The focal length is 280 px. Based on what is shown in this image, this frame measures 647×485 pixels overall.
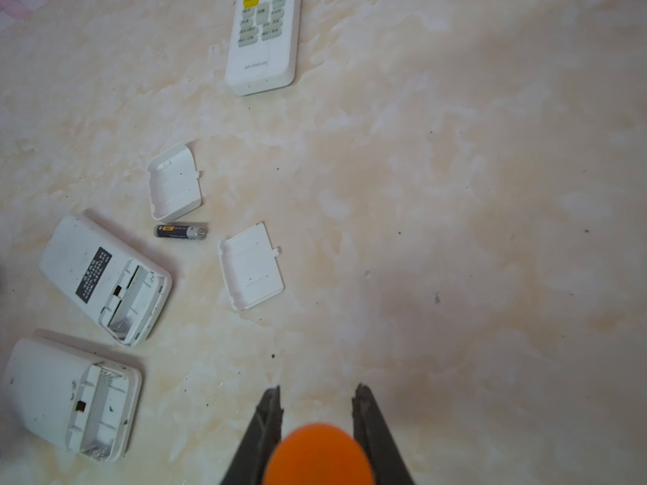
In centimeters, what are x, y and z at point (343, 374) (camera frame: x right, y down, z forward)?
(1.1, 6.8, 15.6)

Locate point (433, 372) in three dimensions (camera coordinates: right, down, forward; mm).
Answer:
(55, 62, 144)

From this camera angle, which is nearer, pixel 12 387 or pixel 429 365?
pixel 429 365

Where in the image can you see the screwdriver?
(319,457)

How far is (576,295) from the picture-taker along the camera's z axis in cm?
13.6

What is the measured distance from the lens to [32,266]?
255mm

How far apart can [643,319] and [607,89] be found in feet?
0.364

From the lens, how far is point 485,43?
0.592ft

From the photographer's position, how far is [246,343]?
0.578 feet

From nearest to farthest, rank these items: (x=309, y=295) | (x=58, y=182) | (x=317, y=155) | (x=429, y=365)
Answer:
1. (x=429, y=365)
2. (x=309, y=295)
3. (x=317, y=155)
4. (x=58, y=182)

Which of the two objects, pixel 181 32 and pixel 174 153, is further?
pixel 181 32

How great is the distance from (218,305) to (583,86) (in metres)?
0.246

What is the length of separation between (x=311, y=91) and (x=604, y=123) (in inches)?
6.78

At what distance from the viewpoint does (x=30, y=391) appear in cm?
19.4

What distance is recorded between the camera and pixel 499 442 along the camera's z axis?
130 millimetres

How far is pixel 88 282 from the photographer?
0.664 feet

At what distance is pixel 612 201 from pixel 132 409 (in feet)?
0.976

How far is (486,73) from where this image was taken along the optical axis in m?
0.175
